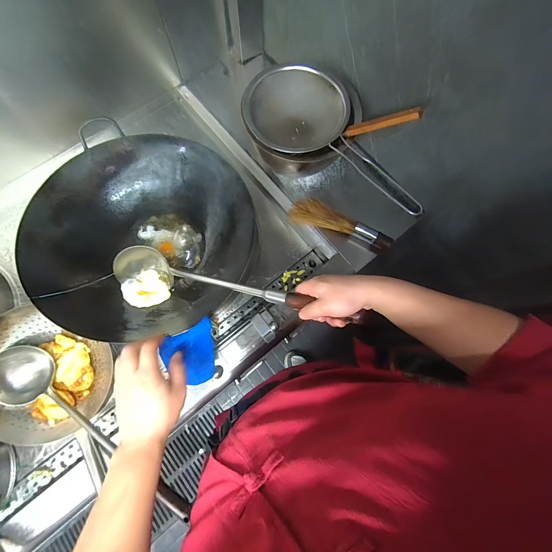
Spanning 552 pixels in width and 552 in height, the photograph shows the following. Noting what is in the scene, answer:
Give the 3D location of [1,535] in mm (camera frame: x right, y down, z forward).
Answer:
(-568, 537, 583)

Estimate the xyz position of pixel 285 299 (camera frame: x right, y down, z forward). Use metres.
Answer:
(0.016, 0.040, 0.492)

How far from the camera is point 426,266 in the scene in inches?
36.80

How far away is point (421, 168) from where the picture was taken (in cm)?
72.9

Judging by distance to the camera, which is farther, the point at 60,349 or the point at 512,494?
the point at 60,349

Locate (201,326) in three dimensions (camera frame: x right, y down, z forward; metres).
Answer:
(-0.133, 0.091, 0.502)

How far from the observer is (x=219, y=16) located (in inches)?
34.39

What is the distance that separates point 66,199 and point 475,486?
2.803 feet

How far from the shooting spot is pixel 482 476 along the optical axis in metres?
0.190

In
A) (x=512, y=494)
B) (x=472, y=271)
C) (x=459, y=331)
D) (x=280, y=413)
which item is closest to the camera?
(x=512, y=494)

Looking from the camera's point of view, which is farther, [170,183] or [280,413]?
[170,183]

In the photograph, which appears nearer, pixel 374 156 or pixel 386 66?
pixel 386 66

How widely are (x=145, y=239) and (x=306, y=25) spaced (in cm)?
69.7

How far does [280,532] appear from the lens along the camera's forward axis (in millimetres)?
214

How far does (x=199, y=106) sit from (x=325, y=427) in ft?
3.140

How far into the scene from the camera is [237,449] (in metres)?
0.315

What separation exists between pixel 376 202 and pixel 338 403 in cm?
70.7

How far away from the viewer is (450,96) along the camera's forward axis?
575 millimetres

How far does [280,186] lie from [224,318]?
40.8cm

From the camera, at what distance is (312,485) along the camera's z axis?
9.12 inches

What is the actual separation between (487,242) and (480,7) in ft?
1.600

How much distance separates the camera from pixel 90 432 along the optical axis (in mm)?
618

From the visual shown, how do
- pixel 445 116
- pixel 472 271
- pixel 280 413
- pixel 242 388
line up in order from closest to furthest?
pixel 280 413
pixel 445 116
pixel 472 271
pixel 242 388
